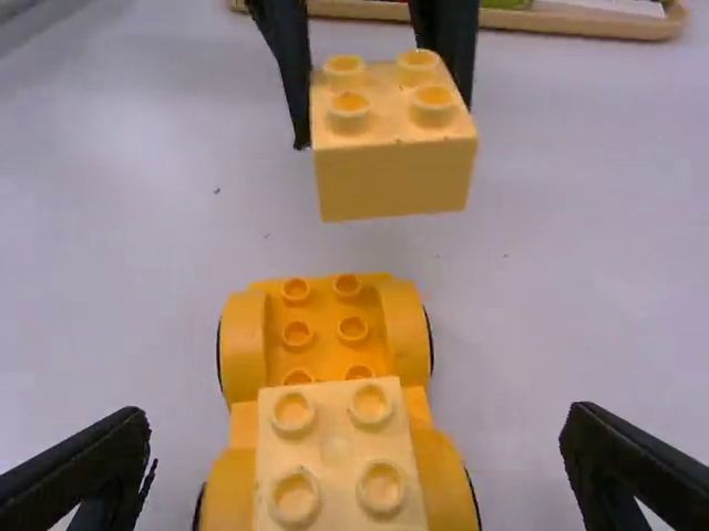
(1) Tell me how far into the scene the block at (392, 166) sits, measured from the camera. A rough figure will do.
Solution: About 9 cm
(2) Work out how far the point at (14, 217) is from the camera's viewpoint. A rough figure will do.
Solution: About 19 cm
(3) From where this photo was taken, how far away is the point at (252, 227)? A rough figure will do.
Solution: About 19 cm
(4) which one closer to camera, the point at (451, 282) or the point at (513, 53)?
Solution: The point at (451, 282)
